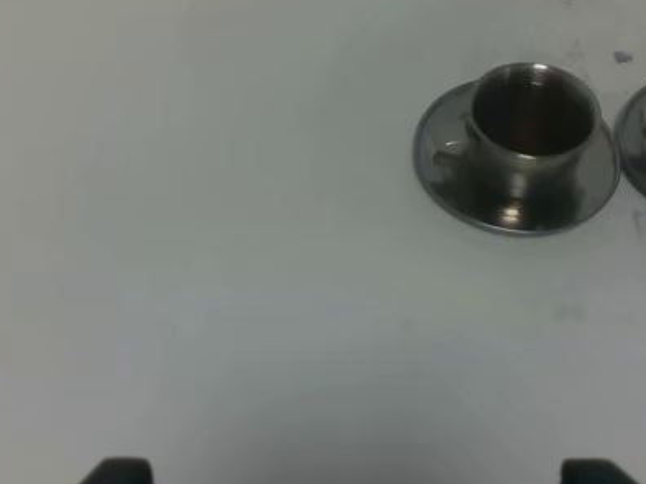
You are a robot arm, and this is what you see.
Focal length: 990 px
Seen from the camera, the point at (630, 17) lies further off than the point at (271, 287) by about 104 mm.
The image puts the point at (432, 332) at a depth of 412 mm.
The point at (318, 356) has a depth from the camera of 404 mm.
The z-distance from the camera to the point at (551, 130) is 447 mm.
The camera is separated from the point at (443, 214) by 449 mm.
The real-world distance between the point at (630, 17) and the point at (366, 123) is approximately 161 mm.
